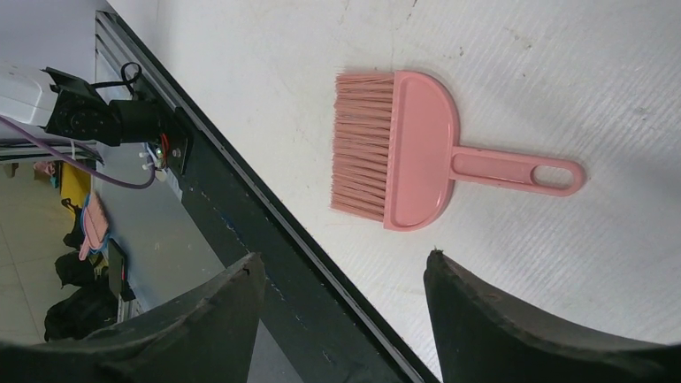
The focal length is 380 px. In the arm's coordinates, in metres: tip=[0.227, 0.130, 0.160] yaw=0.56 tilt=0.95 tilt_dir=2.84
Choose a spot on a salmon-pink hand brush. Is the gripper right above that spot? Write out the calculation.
Salmon-pink hand brush: pixel (415, 150)
Going straight down, the gripper lands at: (494, 207)
Error right in the picture ≈ -0.059 m
Error up in the picture ≈ 0.036 m
Picture right, in the arm's axes = (cos(yaw), sin(yaw)) = (cos(0.56), sin(0.56)) = (0.847, 0.531)
Picture up, in the arm's axes = (-sin(yaw), cos(yaw)) = (-0.531, 0.847)
Move = error right × picture right + error up × picture up = -0.059 × (0.847, 0.531) + 0.036 × (-0.531, 0.847) = (-0.069, -0.001) m
Goal = tip + move = (0.227, 0.130) + (-0.069, -0.001) = (0.158, 0.129) m
Distance to move = √((-0.069)² + (-0.001)²) = 0.069 m
Lined up (within 0.02 m)? 0.069 ≥ 0.02, so no
